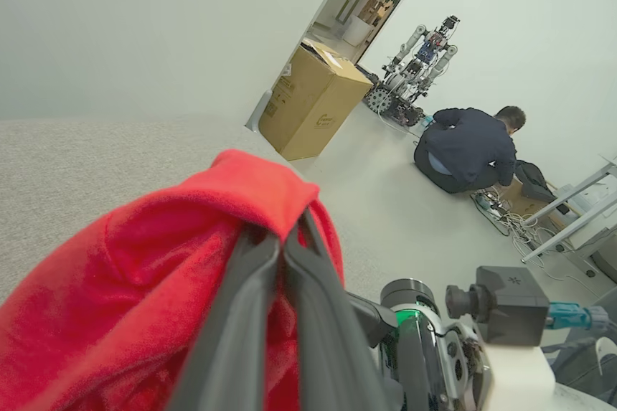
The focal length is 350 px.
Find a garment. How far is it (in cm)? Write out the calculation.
Location: (471, 143)
Edges: (427, 143), (514, 148)
Size in the image = √((514 - 427)² + (148 - 143)²) = 87 px
Physical size ≈ 50.4 cm
Distance = focal length · physical size / size in the image = 350 · 50.4 / 87 = 202.8 cm
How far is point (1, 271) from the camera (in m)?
0.22
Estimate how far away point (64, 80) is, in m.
0.63
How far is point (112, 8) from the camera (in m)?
0.60
